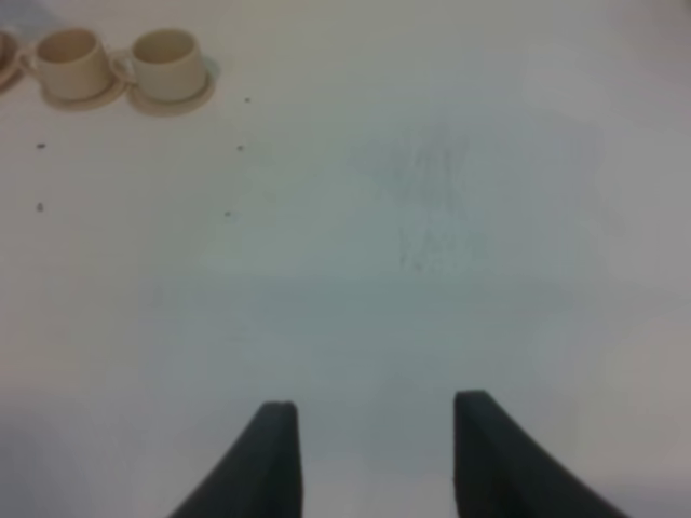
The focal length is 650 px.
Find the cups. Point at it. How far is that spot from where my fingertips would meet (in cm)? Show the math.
Where the fingertips would meet: at (368, 430), depth ≈ 12.0 cm
Cups: at (73, 62), depth ≈ 49.3 cm
Forward = object depth − fingertip depth = 49.3 − 12.0 = 37.3 cm
Right of the fingertips ≈ -20.7 cm
Down from the fingertips ≈ -18.2 cm
Distance = √(forward² + right² + down²) = √(37.3² + (-20.7)² + (-18.2)²) = 46.4 cm
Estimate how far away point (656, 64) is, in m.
0.530
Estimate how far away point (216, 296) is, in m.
0.399
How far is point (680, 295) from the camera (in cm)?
38.3
